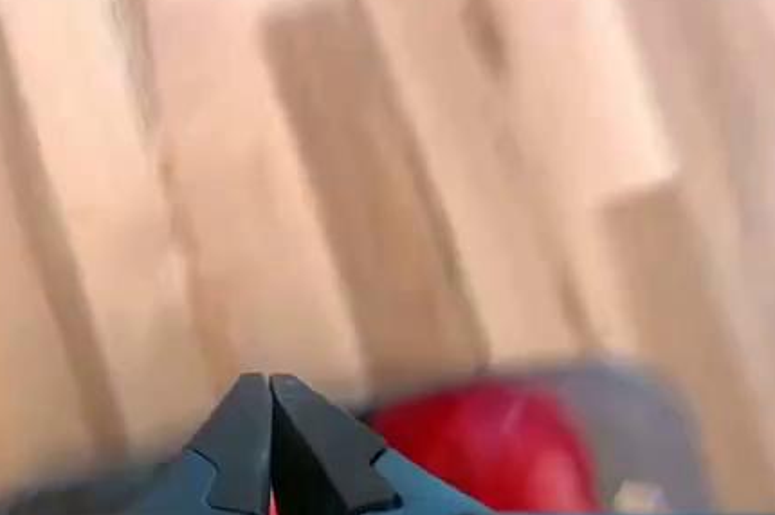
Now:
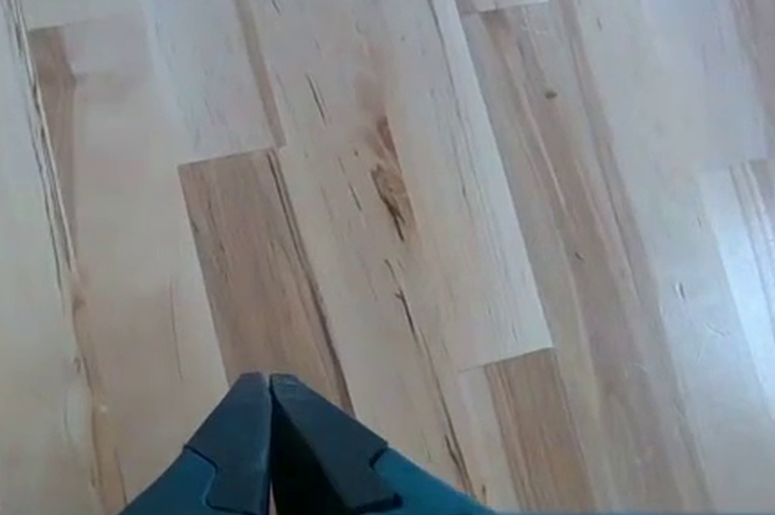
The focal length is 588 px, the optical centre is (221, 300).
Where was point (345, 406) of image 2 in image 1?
[450, 254]
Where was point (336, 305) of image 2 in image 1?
[434, 149]
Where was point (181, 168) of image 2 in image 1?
[262, 23]
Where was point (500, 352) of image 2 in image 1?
[619, 186]
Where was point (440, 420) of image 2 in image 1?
[555, 262]
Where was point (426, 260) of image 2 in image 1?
[530, 93]
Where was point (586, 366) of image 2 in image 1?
[722, 194]
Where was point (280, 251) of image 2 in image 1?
[370, 98]
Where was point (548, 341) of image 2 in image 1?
[676, 172]
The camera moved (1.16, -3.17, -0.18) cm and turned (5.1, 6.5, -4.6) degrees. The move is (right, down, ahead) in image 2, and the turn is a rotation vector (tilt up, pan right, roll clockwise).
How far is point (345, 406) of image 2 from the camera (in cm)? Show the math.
In image 1: (450, 254)
Lens distortion: small
Without the rotation = (450, 254) rotated by (-5.1, -6.5, 4.6) degrees = (377, 322)
Disparity in y = 322 - 406 = -84 px
Pixels from centre = 322 - 300 = 22 px
Depth = (focal length · move down - pixels from centre · move ahead) / disparity = (588 · (-3.17) - 22 · (-0.18)) / (-84) = (-1863.96 - (-3.96)) / (-84) = -1860 / (-84) = 22.1 cm
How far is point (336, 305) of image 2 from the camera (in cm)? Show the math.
In image 1: (434, 149)
Lens distortion: small
Without the rotation = (434, 149) rotated by (-5.1, -6.5, 4.6) degrees = (367, 222)
Disparity in y = 222 - 305 = -83 px
Pixels from centre = 222 - 300 = -78 px
Depth = (focal length · move down - pixels from centre · move ahead) / disparity = (588 · (-3.17) - (-78) · (-0.18)) / (-83) = (-1863.96 - 14.04) / (-83) = -1878 / (-83) = 22.6 cm
